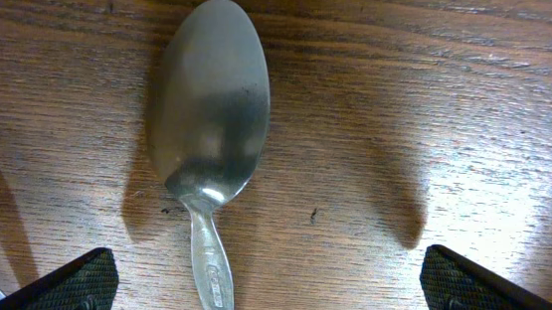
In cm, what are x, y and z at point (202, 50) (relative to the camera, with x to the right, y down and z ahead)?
(-1.6, -2.2, 6.9)

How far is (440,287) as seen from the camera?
8.7 cm

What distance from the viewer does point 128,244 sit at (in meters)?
0.103

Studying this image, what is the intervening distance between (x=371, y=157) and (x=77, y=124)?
0.077 m

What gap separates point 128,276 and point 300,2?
103mm

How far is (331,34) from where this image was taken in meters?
0.070

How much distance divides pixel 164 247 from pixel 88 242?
2.5 cm

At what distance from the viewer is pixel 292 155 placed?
3.37 inches

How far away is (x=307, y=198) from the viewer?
9.3cm

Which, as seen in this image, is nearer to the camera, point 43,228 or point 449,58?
point 449,58

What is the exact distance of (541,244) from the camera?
100 millimetres

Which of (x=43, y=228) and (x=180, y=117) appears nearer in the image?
(x=180, y=117)

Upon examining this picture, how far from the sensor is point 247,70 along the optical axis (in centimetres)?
7.1

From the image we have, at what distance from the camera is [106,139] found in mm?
84

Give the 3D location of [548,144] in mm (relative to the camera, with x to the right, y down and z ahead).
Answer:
(70, -3, 83)

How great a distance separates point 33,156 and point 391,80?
0.096 meters

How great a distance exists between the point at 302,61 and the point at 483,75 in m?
0.042

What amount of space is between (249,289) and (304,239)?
0.030m

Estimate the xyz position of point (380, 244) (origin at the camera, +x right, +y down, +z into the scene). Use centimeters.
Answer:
(3.3, 2.8, 10.1)

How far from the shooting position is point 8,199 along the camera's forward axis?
0.095 m

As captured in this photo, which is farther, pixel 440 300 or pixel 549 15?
pixel 440 300
